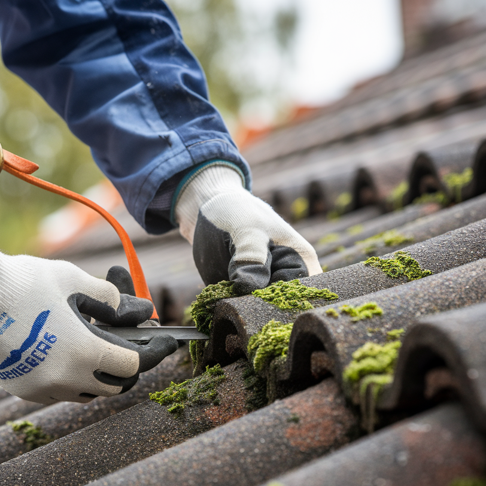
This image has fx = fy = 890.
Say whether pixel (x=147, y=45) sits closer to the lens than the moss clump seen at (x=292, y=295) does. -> no
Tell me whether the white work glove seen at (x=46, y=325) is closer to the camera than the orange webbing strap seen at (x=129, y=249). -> yes
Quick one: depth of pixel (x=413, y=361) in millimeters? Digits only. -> 520
